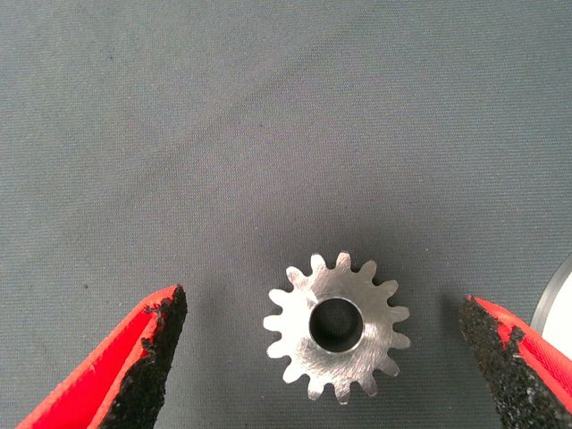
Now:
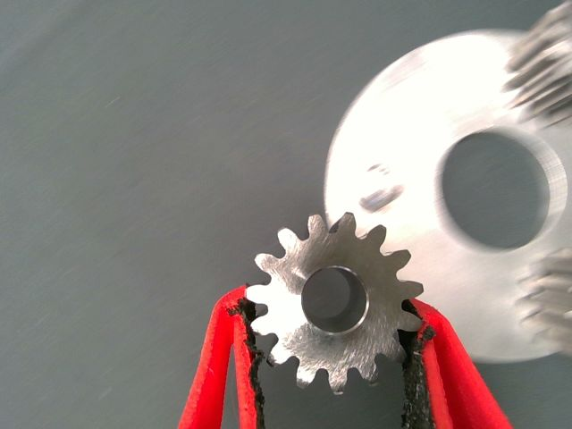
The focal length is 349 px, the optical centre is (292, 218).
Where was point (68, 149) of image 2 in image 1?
[185, 284]
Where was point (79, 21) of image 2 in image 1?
[213, 130]
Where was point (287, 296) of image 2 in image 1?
moved
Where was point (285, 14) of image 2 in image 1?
[457, 145]
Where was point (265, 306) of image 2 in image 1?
moved
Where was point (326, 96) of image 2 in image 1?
[504, 252]
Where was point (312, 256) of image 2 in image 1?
moved
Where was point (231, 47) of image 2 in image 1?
[391, 179]
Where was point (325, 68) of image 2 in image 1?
[504, 217]
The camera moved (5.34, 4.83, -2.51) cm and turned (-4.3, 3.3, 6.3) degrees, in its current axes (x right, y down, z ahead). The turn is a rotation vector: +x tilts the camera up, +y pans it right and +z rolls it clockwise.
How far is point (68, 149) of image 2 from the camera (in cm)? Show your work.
Same point in image 1: (185, 284)
Lens distortion: small
With the camera's turn undone = (185, 284) rotated by (4.3, -3.3, -6.3) degrees = (171, 271)
Shift in y = 271 - 149 = 122 px
Pixels from centre = 271 - 218 = 53 px
Depth = (focal length * move down - pixels from centre * move ahead) / shift = (349 * 4.83 - 53 * (-2.51)) / 122 = (1685.67 - (-133.03)) / 122 = 1818.7 / 122 = 14.9 cm
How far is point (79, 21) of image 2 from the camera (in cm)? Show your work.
Same point in image 1: (213, 130)
Lens distortion: small
With the camera's turn undone = (213, 130) rotated by (4.3, -3.3, -6.3) degrees = (179, 111)
Shift in x = 179 - 79 = 100 px
Pixels from centre = 179 - 292 = -113 px
Depth = (focal length * move right - pixels from centre * move ahead) / shift = (349 * 5.34 - (-113) * (-2.51)) / 100 = (1863.66 - 283.63) / 100 = 1580.03 / 100 = 15.8 cm
